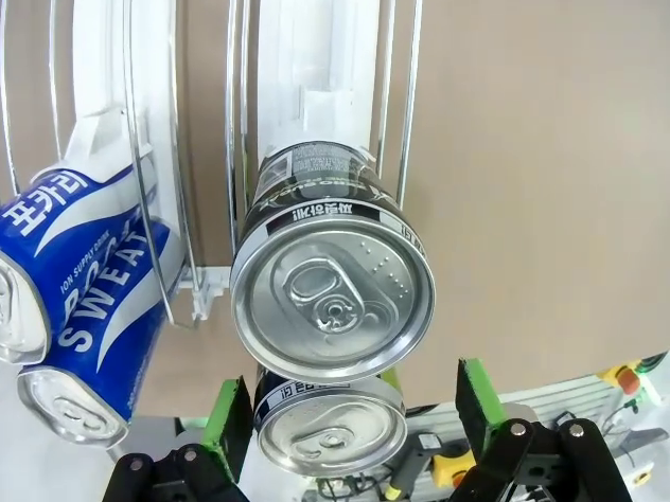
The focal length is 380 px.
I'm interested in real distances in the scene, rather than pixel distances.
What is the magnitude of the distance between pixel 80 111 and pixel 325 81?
0.497ft

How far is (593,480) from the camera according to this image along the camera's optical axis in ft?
0.223

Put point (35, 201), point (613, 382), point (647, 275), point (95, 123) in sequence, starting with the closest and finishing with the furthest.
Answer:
point (35, 201) → point (95, 123) → point (647, 275) → point (613, 382)

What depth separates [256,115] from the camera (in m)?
0.208

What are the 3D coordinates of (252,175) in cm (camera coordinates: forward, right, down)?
(22.4, -4.9, -4.6)

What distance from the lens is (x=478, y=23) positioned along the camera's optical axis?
194 mm

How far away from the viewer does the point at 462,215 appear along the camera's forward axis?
10.01 inches

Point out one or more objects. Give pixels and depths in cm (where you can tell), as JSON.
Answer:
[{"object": "white pusher block", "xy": [315, 109], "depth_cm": 20.8}, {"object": "wire rails", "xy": [409, 115]}]

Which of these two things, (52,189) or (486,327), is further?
(486,327)

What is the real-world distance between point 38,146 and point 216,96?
0.436 ft

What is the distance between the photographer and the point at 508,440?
0.298 ft

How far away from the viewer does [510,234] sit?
0.265 m

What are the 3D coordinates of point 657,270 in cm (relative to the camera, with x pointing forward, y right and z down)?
(30.2, 34.0, 1.5)

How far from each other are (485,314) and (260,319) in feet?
0.812

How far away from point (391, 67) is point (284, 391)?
18.3cm

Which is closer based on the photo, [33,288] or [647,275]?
[33,288]

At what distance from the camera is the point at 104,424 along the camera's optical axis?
12.3 centimetres

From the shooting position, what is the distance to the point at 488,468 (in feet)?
0.267
